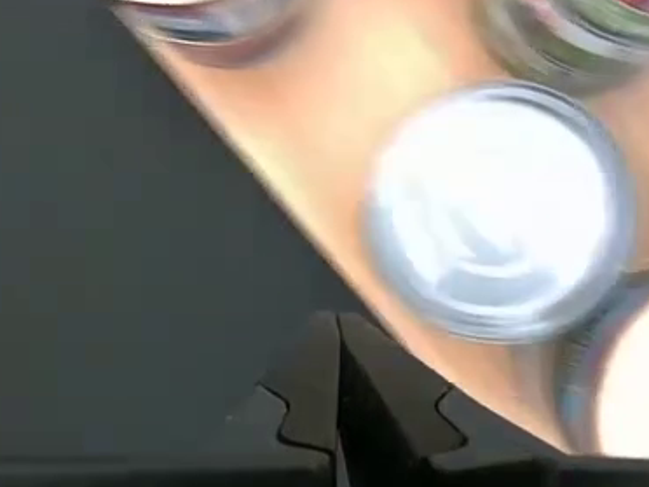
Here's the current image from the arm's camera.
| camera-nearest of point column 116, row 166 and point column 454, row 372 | point column 454, row 372 |
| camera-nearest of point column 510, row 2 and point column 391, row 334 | point column 510, row 2 |
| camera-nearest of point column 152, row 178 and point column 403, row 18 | point column 403, row 18 |
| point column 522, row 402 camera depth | 25 cm |
